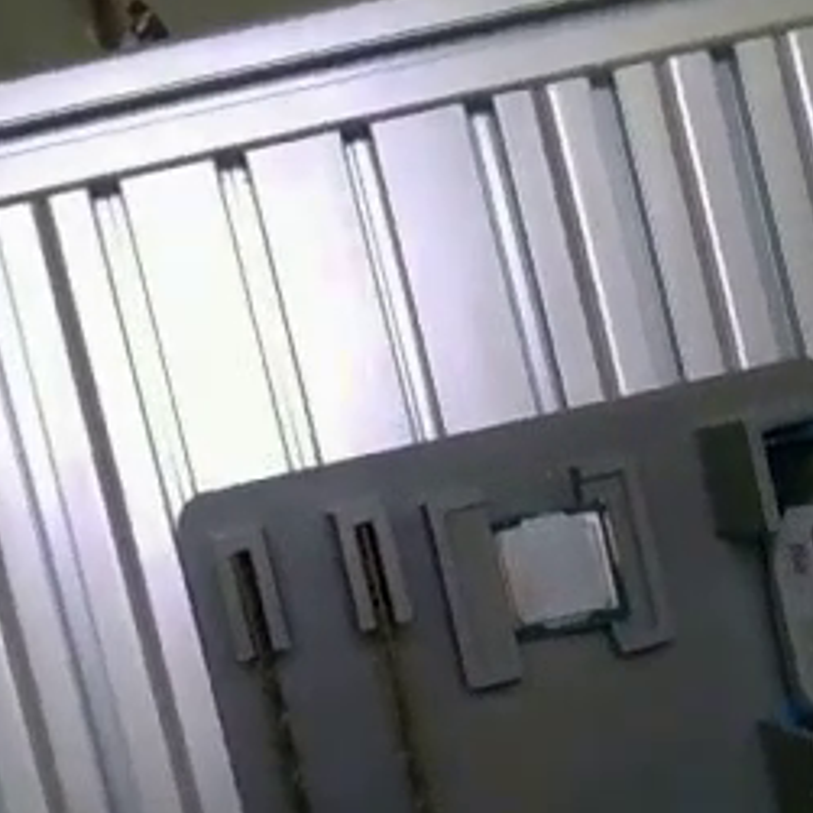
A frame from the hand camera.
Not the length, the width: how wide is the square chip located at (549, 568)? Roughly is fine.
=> 3cm
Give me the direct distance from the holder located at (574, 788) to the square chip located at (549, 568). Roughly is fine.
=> 7cm
